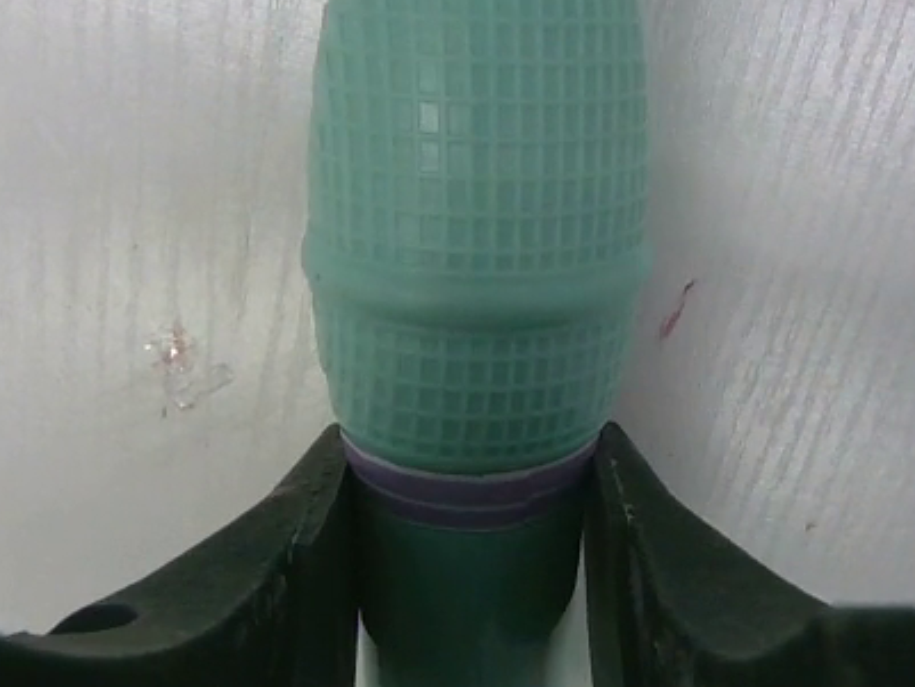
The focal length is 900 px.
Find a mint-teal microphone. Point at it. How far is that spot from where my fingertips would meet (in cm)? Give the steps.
Where the fingertips would meet: at (480, 443), depth ≈ 14.9 cm
Mint-teal microphone: at (478, 154), depth ≈ 9.4 cm
Ahead = object depth - fingertip depth = 9.4 - 14.9 = -5.5 cm
Right of the fingertips ≈ 0.2 cm
Down from the fingertips ≈ -3.8 cm
Distance = √(ahead² + right² + down²) = √((-5.5)² + 0.2² + (-3.8)²) = 6.7 cm
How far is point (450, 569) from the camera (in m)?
0.12
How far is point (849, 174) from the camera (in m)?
0.13
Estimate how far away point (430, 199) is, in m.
0.10
